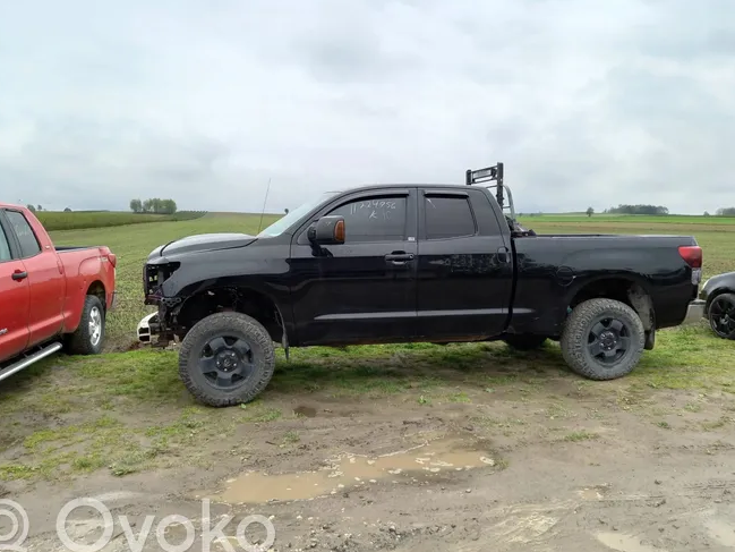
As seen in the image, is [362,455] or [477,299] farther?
[477,299]

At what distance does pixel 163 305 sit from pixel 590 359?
13.8 ft

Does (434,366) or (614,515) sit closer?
(614,515)

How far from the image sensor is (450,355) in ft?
23.2

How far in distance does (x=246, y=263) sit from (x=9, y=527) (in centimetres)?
270

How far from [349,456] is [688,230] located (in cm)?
5806

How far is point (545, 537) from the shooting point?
120 inches

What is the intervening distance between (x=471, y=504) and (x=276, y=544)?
1.16m

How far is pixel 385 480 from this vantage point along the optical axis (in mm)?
3720

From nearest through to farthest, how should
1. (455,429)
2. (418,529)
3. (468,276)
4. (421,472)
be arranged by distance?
(418,529) → (421,472) → (455,429) → (468,276)

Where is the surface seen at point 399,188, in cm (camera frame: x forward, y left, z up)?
(565, -31, 85)

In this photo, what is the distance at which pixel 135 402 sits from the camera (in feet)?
17.3

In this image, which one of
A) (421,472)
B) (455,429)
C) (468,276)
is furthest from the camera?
(468,276)

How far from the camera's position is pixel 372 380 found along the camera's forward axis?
5.96 m

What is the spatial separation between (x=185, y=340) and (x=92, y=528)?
2.14m

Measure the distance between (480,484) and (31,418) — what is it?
12.4ft

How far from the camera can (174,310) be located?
5.19m

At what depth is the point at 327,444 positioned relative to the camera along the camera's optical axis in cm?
429

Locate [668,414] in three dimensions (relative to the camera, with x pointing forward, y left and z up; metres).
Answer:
(4.97, -2.56, -1.17)

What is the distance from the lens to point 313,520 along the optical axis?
3221 mm

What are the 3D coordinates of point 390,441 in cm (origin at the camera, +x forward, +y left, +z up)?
(435, -17, -124)

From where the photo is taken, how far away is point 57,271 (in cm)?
610

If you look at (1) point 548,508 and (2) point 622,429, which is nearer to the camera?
(1) point 548,508
